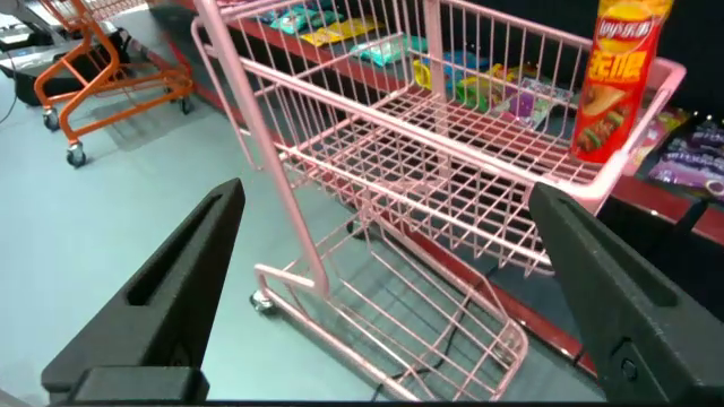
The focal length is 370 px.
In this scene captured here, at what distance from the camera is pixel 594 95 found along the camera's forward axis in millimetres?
419

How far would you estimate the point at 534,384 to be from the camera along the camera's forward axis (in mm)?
835

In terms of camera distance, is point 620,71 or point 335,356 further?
point 335,356

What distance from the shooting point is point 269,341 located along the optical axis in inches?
35.97

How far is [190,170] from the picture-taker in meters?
1.416

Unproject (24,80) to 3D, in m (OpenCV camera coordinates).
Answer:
(-1.630, -0.602, 1.768)

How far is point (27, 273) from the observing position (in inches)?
44.52

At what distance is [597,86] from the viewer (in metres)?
0.411

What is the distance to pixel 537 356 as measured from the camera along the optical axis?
2.844 ft

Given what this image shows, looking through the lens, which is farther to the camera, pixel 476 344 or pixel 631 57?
pixel 476 344

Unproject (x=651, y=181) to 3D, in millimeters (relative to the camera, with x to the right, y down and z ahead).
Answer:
(462, -39, 591)

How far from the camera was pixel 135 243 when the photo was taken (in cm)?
118.8

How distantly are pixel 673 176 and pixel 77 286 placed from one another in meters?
1.457

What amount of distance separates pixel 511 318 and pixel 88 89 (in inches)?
65.73

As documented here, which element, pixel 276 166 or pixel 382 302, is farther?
pixel 382 302

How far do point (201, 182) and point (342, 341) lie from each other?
83.6cm

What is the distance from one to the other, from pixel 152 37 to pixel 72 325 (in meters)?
1.711

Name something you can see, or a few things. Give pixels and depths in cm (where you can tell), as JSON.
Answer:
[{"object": "cart", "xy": [612, 174]}, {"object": "canister", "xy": [617, 74], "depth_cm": 39.3}]
